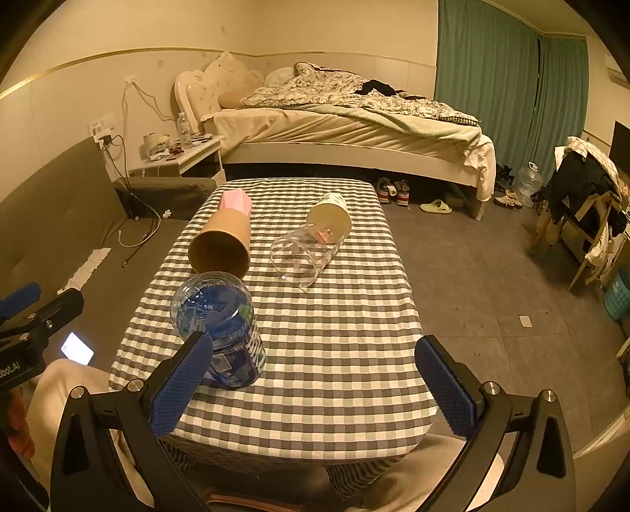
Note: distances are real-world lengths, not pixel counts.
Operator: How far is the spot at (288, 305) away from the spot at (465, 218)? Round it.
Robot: 165 cm
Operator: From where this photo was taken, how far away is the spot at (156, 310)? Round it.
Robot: 29 cm
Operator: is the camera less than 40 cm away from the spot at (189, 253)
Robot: yes
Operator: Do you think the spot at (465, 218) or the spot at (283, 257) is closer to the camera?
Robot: the spot at (283, 257)
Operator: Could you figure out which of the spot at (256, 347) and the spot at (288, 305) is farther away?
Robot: the spot at (288, 305)
